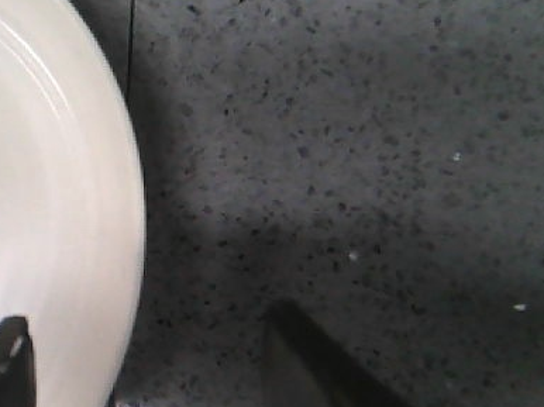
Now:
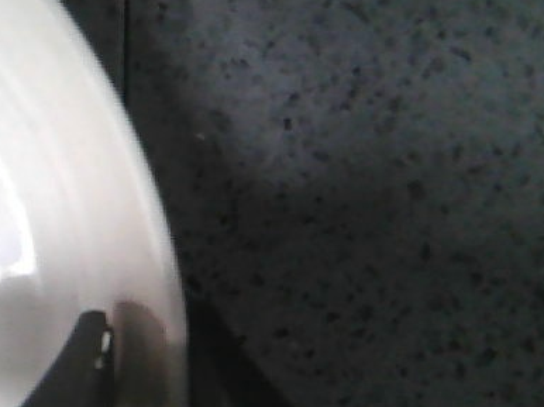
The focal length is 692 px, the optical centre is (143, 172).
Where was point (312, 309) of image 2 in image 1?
[240, 226]
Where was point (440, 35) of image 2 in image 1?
[314, 63]
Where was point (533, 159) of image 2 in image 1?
[370, 135]
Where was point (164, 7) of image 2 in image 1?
[153, 44]
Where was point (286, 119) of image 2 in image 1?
[225, 109]
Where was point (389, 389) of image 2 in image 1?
[289, 278]
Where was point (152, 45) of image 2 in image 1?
[145, 65]
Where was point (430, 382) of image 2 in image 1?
[314, 273]
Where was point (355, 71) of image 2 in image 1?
[265, 82]
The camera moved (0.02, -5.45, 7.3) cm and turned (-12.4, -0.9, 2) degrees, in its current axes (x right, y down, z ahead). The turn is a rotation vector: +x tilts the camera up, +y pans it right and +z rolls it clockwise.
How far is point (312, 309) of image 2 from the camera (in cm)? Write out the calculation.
In image 1: (240, 226)
Lens distortion: small
With the camera's turn undone = (240, 226) rotated by (12.4, 0.9, -2) degrees = (251, 72)
Parallax in y = 72 - 309 = -237 px
Pixels from centre = 72 - 172 = -100 px
Depth = (focal length * move down - pixels from centre * move ahead) / parallax = (692 * (-5.45) - (-100) * 7.3) / (-237) = (-3771.4 - (-730)) / (-237) = -3041.4 / (-237) = 12.8 cm
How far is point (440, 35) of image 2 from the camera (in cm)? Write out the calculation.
In image 1: (314, 63)
Lens distortion: small
With the camera's turn undone = (314, 63) rotated by (12.4, 0.9, -2) degrees = (330, -106)
Parallax in y = -106 - 35 = -141 px
Pixels from centre = -106 - 172 = -278 px
Depth = (focal length * move down - pixels from centre * move ahead) / parallax = (692 * (-5.45) - (-278) * 7.3) / (-141) = (-3771.4 - (-2029.4)) / (-141) = -1742 / (-141) = 12.4 cm
